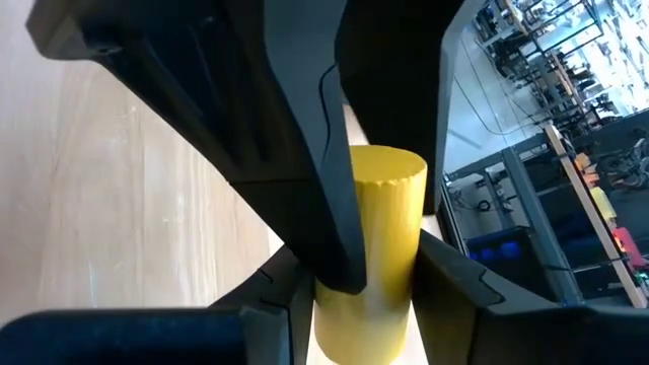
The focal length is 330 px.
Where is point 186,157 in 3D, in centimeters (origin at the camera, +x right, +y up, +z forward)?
(-10.6, 2.0, 24.6)

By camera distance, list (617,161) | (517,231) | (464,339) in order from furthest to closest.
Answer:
(617,161) → (517,231) → (464,339)

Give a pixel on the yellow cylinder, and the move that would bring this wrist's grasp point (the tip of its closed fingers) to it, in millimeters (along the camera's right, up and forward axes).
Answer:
[370, 238], offset (0, 5, -29)

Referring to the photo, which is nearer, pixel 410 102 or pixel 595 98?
pixel 410 102

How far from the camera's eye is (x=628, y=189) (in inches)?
99.02

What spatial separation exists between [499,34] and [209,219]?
5.394 meters

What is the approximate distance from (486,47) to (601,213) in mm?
3723

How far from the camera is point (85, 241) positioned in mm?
183

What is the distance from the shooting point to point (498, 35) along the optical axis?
4541mm

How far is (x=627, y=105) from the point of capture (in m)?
3.546

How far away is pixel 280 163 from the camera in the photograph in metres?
0.062

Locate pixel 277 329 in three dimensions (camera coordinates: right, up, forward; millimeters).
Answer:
(-8, -22, 51)

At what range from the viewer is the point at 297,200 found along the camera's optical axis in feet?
0.218

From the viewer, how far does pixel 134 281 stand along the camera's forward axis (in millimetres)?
192

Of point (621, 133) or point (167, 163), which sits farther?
point (621, 133)

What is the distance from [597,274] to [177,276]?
8.231ft

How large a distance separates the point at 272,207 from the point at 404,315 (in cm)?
5.1

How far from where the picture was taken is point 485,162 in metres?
2.625
